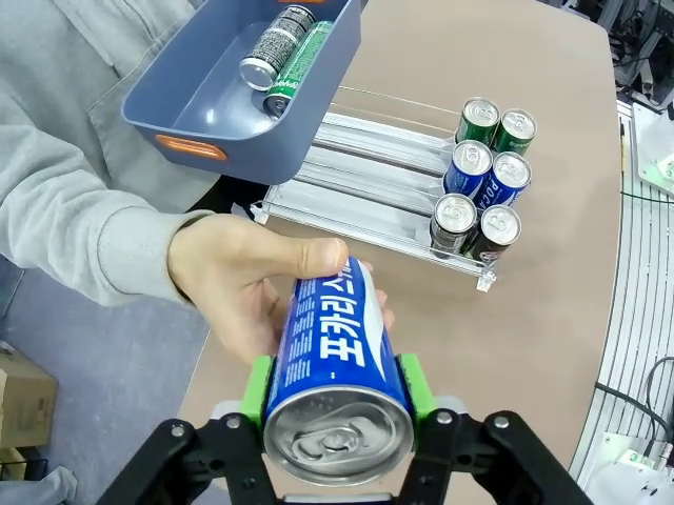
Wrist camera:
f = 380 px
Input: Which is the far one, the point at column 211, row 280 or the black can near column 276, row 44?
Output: The black can near column 276, row 44 is further.
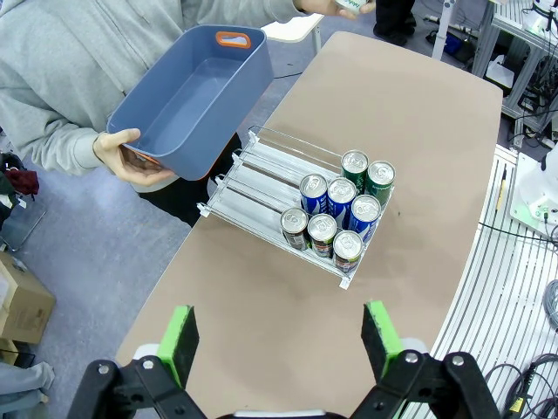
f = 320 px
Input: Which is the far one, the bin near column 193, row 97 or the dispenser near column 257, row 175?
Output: The dispenser is further.
